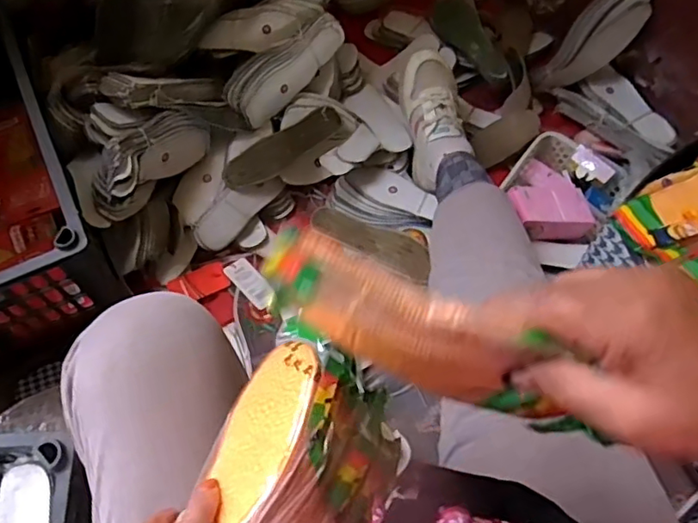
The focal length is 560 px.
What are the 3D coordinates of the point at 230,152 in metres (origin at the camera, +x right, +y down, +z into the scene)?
(-0.202, -0.183, 0.916)

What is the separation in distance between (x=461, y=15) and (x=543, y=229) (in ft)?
1.534

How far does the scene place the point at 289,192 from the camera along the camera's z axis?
949 mm

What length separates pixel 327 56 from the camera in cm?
96.2

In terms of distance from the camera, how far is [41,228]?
820mm

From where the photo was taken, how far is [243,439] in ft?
1.156

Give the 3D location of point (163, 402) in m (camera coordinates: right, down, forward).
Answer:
(-0.130, 0.098, 0.383)

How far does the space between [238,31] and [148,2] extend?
0.161 m

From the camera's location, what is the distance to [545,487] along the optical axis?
0.526 metres

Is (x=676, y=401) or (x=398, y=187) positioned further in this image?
(x=398, y=187)

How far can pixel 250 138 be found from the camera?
92.5cm

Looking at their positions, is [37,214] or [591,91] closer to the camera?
[37,214]

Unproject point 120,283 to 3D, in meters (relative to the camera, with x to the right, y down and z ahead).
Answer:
(-0.351, 0.033, 0.824)

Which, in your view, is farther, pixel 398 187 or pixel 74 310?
pixel 398 187

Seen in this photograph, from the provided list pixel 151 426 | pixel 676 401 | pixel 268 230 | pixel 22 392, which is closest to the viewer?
pixel 676 401

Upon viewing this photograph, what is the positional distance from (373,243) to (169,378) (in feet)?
1.910

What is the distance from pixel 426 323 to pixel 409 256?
66.2 centimetres

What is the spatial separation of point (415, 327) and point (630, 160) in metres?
0.786

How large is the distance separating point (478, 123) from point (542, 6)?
366 mm

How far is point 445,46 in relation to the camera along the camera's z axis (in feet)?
3.551

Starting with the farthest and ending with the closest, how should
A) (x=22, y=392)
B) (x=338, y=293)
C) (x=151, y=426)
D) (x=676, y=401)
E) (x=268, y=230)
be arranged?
(x=268, y=230)
(x=22, y=392)
(x=151, y=426)
(x=338, y=293)
(x=676, y=401)

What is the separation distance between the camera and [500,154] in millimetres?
1005

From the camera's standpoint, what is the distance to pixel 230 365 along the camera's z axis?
44.8cm
